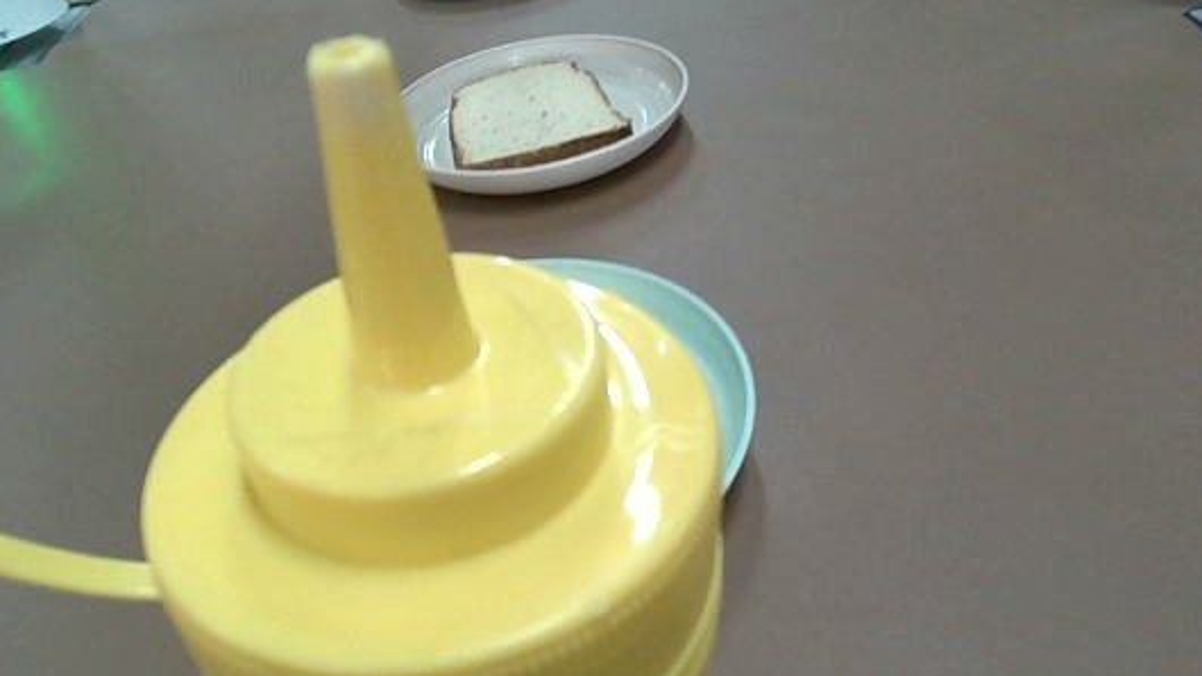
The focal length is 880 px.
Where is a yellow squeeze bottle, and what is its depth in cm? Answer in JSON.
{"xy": [432, 513], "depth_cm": 7.5}
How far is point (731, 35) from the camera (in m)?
0.652
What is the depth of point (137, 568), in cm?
13.9
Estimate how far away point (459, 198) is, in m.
0.529
